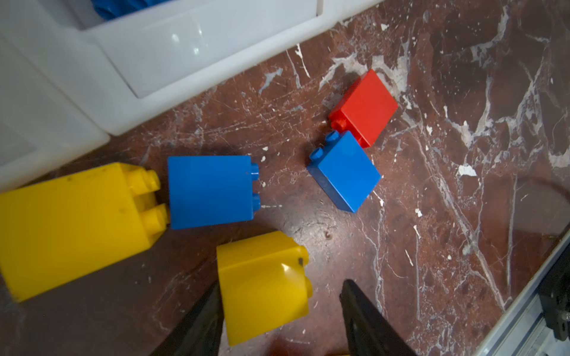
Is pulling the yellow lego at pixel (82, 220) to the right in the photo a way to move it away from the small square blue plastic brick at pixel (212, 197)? no
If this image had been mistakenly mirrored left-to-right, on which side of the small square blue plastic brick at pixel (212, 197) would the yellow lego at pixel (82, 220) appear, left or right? right
